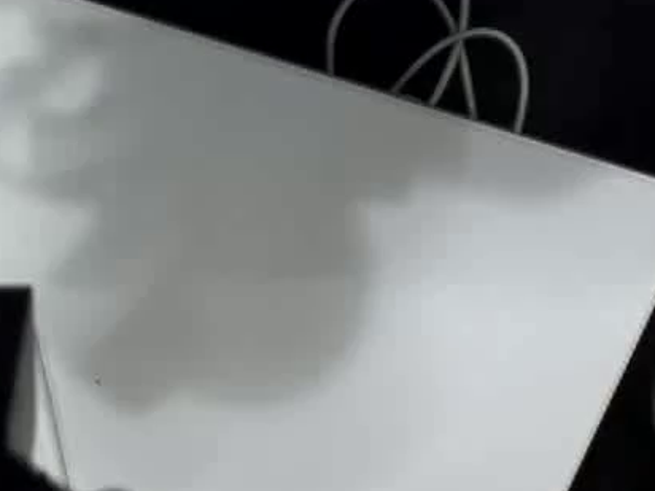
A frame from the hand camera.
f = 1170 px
Operator: Say how much deeper point <614, 21> sits than point <177, 159>. (Unit: m)
Robot: 0.88 m.
Operator: Say how much deeper point <476, 102> sits than point <108, 269>. (Unit: m)
Robot: 0.87 m.
Operator: How far does the camera sit from point <639, 162> in m?
Robot: 1.53 m.
Operator: Would point <571, 126> be more than 0.72 m from the camera in this shot?
Robot: Yes.
Operator: what's the real distance point <574, 127> to point <614, 21>
(Unit: m)
Robot: 0.13 m.
Operator: Estimate the camera's range to point <574, 127>. (Unit: m)
Robot: 1.49 m.
